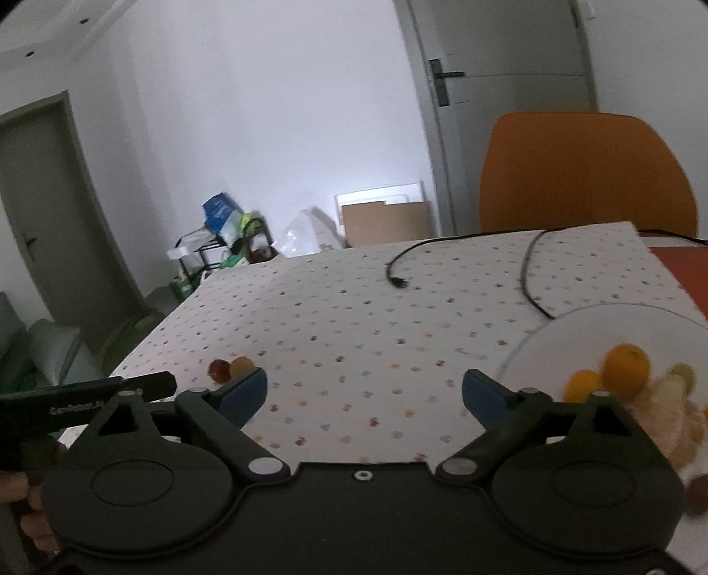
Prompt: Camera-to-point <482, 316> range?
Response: approx. 0.30 m

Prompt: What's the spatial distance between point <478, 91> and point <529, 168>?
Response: approx. 1.05 m

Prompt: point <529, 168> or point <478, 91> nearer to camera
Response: point <529, 168>

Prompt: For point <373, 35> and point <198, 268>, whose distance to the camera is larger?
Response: point <198, 268>

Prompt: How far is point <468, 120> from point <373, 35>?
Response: approx. 0.63 m

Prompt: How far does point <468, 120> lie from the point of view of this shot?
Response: approx. 1.36 m

